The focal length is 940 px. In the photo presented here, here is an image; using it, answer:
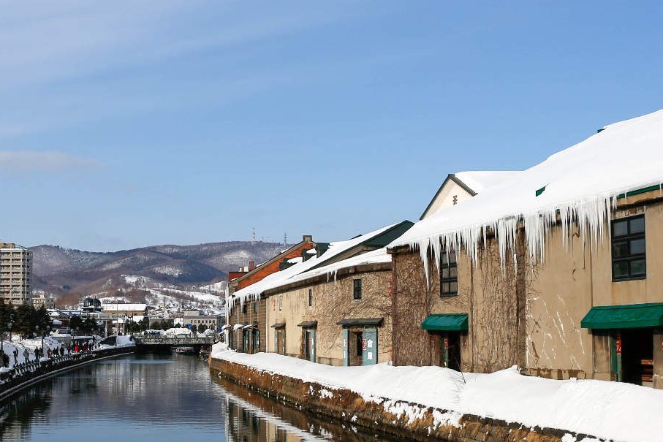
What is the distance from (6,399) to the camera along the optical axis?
61.0 meters

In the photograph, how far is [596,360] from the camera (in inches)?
1213

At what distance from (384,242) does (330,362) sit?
13.2 m

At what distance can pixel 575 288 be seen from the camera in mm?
31903

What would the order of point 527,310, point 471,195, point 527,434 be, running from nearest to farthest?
point 527,434 → point 527,310 → point 471,195

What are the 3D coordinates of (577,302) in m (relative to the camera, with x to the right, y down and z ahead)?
(8.20, 2.74, 31.74)

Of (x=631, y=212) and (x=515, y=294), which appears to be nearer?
(x=631, y=212)

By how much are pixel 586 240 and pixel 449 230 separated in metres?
11.3

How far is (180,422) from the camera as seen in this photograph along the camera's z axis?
4603 cm

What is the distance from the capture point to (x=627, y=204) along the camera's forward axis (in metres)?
29.2

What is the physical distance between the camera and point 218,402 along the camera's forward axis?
58985 mm

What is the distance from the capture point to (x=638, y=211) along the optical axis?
95.2 feet

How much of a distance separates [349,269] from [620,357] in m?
24.3

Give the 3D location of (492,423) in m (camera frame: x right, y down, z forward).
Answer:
(5.22, 6.61, 30.59)

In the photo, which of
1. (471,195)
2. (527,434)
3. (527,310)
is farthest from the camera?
(471,195)

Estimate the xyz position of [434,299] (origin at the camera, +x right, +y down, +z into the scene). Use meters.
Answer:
(4.98, 3.83, 45.78)

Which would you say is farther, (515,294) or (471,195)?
(471,195)

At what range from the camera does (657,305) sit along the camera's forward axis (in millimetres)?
27851

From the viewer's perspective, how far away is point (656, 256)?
2819 centimetres

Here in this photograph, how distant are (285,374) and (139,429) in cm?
1571

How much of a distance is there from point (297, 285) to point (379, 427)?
2814 cm

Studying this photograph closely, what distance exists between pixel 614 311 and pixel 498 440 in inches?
213

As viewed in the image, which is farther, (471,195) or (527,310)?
(471,195)
